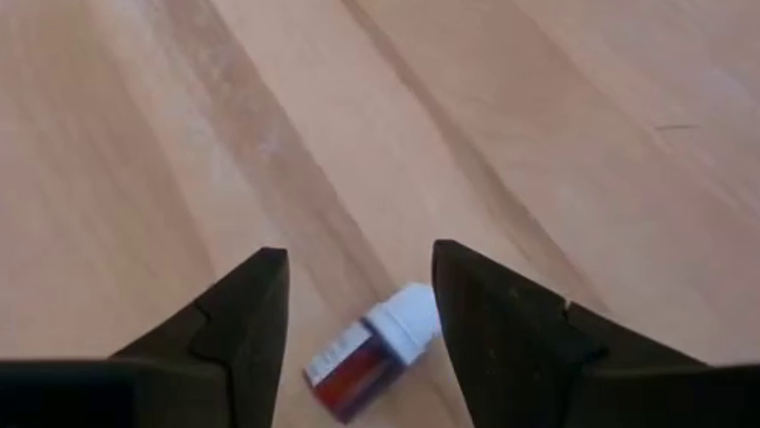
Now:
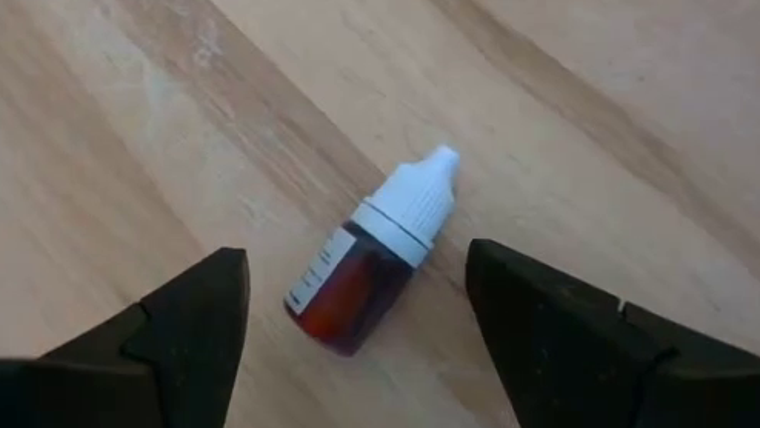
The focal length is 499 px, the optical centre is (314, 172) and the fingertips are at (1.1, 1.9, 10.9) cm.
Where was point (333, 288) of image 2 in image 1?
[344, 370]
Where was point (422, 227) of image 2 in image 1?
[419, 334]
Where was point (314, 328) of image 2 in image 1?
[324, 397]
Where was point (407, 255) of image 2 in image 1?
[404, 354]
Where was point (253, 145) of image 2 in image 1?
[293, 233]
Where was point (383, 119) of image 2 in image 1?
[403, 240]
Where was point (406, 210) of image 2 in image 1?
[410, 318]
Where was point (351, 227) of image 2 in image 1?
[365, 323]
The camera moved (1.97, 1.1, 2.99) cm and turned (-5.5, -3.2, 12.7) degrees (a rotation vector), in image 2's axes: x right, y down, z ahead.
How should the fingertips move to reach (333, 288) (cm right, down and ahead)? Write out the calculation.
In image 1: (344, 370)
Lens distortion: small
Without the rotation = (344, 370) rotated by (5.5, 3.2, -12.7) degrees = (407, 304)
Parallax in x = 407 - 333 = 74 px
Pixels from centre = 407 - 314 = 93 px
Depth = (focal length × move right - pixels from centre × move ahead) / parallax = (499 × 1.97 - 93 × 2.99) / 74 = (983.03 - 278.07) / 74 = 704.96 / 74 = 9.5 cm
Right of the camera = (x - centre x) × depth / focal length = (333 - 314) × 9.5 / 499 = 0.4 cm
Down from the camera = (y - centre y) × depth / focal length = (288 - 172) × 9.5 / 499 = 2.2 cm
Offset = (right, down, depth) - fingertips = (0.4, 2.2, 9.5) - (1.1, 1.9, 10.9) = (-0.7, 0.3, -1.4) cm
Between the fingers? yes
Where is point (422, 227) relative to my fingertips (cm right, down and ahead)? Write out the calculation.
In image 1: (419, 334)
Lens distortion: small
Without the rotation = (419, 334) rotated by (5.5, 3.2, -12.7) degrees = (473, 255)
Parallax in x = 473 - 422 = 51 px
Pixels from centre = 473 - 314 = 159 px
Depth = (focal length × move right - pixels from centre × move ahead) / parallax = (499 × 1.97 - 159 × 2.99) / 51 = (983.03 - 475.41) / 51 = 507.62 / 51 = 10.0 cm
Right of the camera = (x - centre x) × depth / focal length = (422 - 314) × 10.0 / 499 = 2.2 cm
Down from the camera = (y - centre y) × depth / focal length = (227 - 172) × 10.0 / 499 = 1.1 cm
Offset = (right, down, depth) - fingertips = (2.2, 1.1, 10.0) - (1.1, 1.9, 10.9) = (1.1, -0.8, -0.9) cm
Between the fingers? maybe
